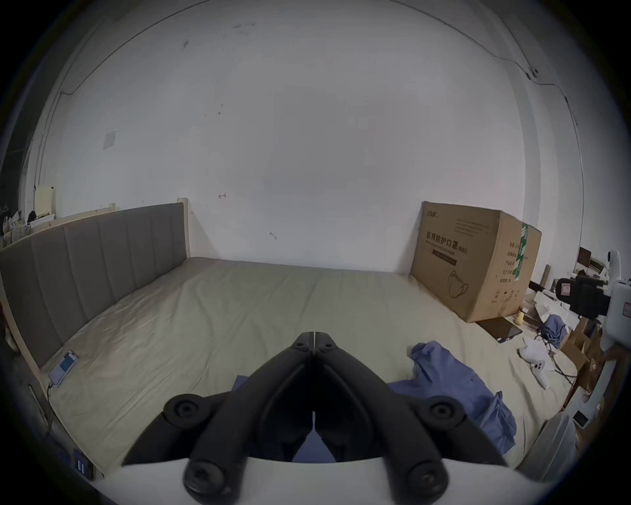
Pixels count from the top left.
Point column 395, row 248 sits 45 inches from the camera.
Compared with point column 213, row 293, point column 287, row 228 is farther from the lens by 16 inches.
Measured from the camera, the farther of point column 268, row 217 and point column 156, row 252 is point column 268, row 217.
Point column 479, row 253 lies at roughly 23 inches from the camera.
The photo places point column 164, row 230 at a depth of 31 inches.
Point column 156, row 252 and point column 287, row 228 are 29 inches apart.
